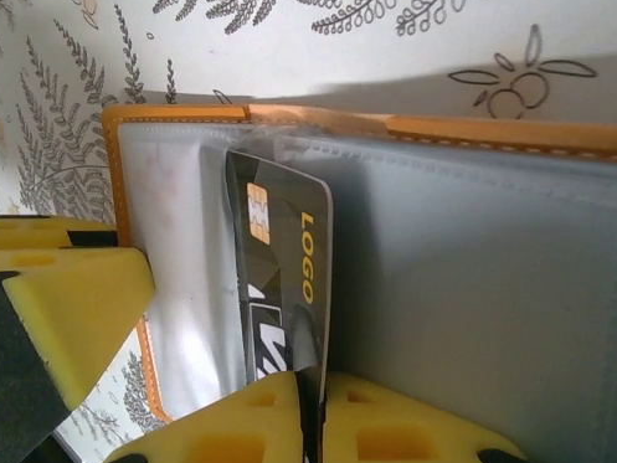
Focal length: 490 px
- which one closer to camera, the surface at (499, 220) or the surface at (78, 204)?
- The surface at (499, 220) is nearer.
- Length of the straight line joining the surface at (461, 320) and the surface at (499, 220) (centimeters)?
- Around 1.6 cm.
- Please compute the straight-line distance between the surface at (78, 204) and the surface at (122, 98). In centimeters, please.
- Close to 6.3 cm.
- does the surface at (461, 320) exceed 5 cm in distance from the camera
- Yes
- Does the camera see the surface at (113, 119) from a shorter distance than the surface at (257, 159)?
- No
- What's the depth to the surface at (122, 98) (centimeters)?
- Roughly 14.3 cm from the viewpoint.
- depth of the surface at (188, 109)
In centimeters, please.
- It's 11.9 cm away.
